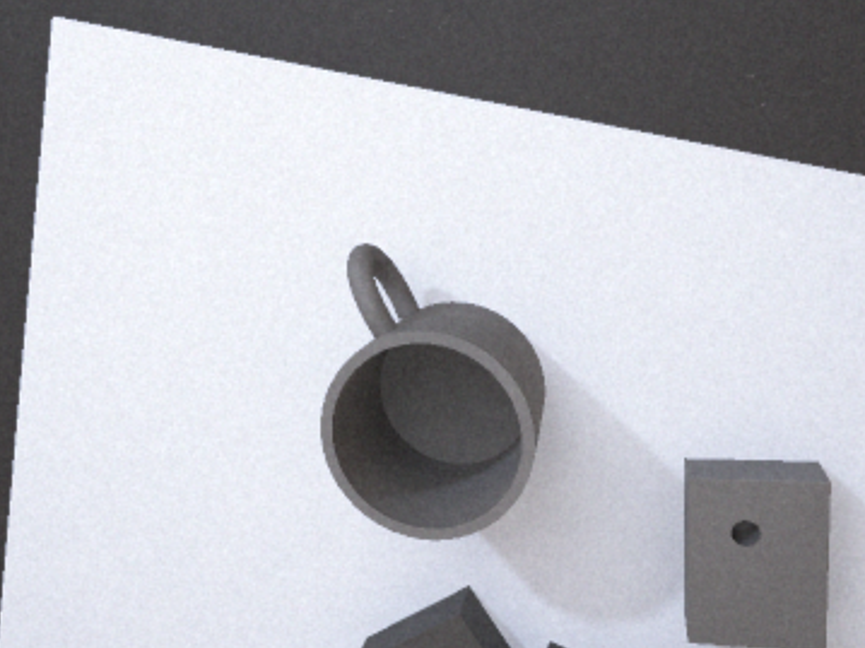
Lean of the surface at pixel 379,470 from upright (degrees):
1°
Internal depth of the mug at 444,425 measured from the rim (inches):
2.5 in
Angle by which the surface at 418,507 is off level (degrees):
89°
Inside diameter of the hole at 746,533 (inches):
0.4 in
